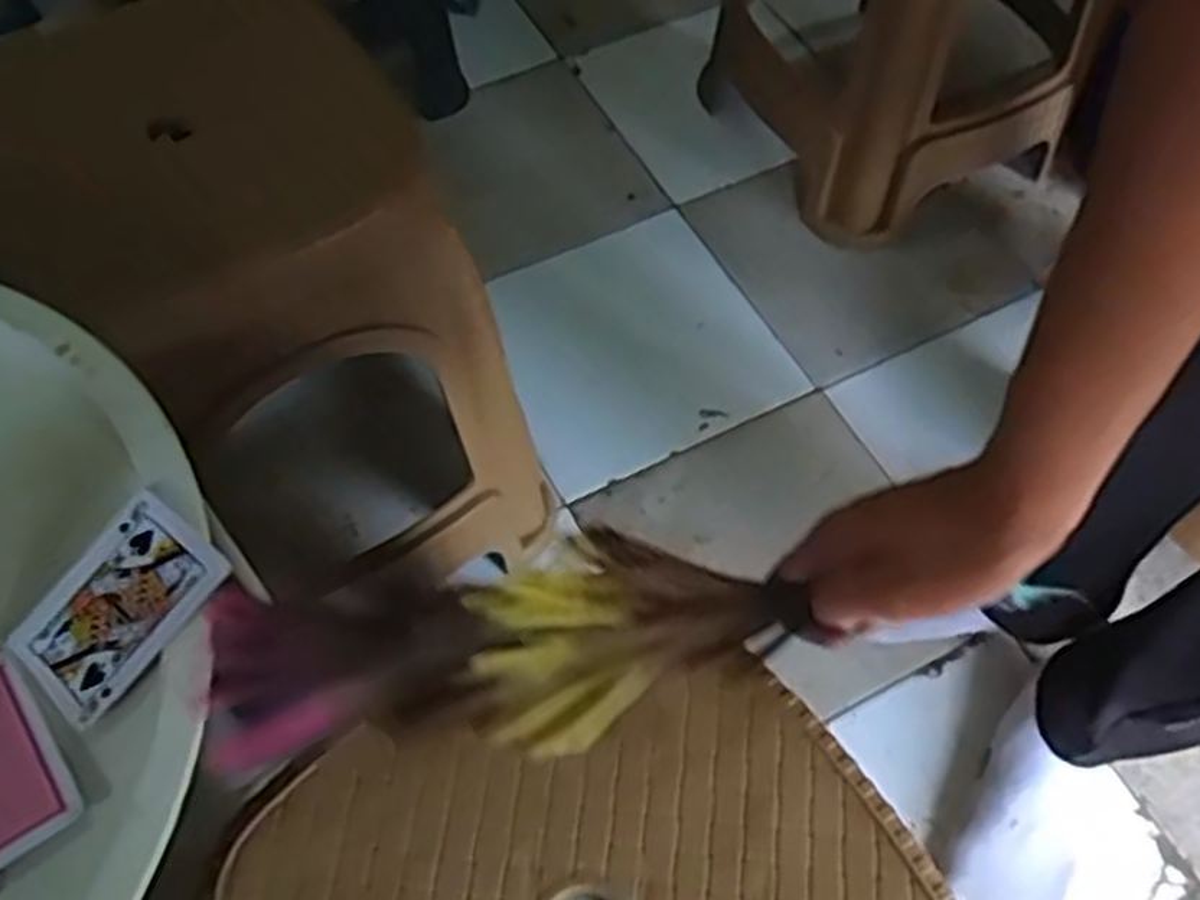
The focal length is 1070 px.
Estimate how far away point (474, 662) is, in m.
0.421
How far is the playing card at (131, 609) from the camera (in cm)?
44.4
